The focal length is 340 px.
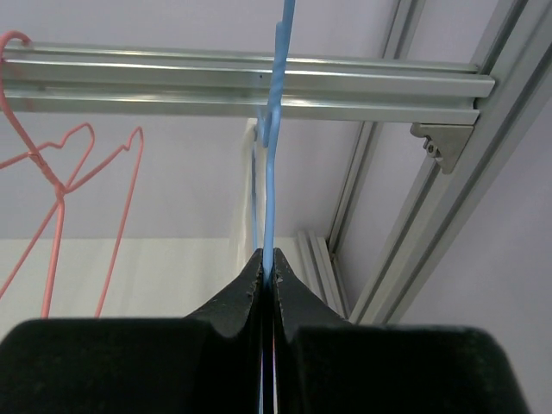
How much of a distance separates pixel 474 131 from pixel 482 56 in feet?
0.153

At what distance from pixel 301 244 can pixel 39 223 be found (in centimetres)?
55.0

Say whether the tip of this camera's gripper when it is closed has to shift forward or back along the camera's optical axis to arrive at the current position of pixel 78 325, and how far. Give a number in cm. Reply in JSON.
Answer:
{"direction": "back", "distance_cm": 11.5}

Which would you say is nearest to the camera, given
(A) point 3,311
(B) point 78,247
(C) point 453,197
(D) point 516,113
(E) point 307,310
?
(E) point 307,310

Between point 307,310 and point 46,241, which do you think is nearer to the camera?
point 307,310

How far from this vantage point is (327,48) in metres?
0.504

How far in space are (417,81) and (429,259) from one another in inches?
7.02

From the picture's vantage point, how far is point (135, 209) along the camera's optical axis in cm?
68.6

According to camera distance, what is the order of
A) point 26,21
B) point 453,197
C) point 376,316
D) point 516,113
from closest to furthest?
point 516,113 → point 453,197 → point 376,316 → point 26,21

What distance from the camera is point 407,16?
1.496 ft

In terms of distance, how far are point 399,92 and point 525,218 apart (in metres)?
0.171

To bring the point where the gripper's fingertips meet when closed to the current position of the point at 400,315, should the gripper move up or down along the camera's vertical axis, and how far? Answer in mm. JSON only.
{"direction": "down", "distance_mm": 101}

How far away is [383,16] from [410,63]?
0.334m

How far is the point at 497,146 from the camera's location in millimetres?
232

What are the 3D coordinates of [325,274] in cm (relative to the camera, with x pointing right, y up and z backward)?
(10.2, -13.3, -69.5)

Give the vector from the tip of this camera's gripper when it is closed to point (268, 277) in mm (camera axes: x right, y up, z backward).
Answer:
(1, -3, 33)

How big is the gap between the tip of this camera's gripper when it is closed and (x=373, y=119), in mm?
121

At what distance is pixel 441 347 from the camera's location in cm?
3.3

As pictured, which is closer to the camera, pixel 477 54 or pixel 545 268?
pixel 477 54

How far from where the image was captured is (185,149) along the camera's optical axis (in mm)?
600

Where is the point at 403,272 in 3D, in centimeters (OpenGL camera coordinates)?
(12.4, -6.1, -32.7)

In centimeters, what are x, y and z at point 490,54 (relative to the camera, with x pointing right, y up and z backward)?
(13.3, 9.6, -20.6)

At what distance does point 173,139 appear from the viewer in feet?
1.910

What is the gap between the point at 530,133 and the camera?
26.8 cm

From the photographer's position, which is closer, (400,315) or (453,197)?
(453,197)

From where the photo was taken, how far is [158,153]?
0.598m
